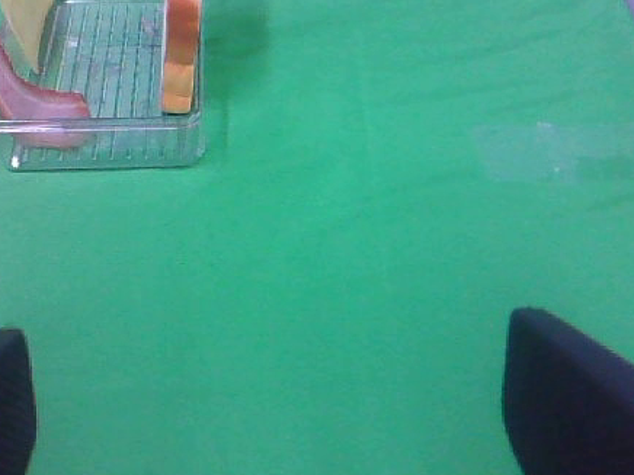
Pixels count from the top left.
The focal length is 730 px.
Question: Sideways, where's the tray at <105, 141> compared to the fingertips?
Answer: left 8.6 cm

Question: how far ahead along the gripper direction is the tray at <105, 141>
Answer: approx. 32.4 cm

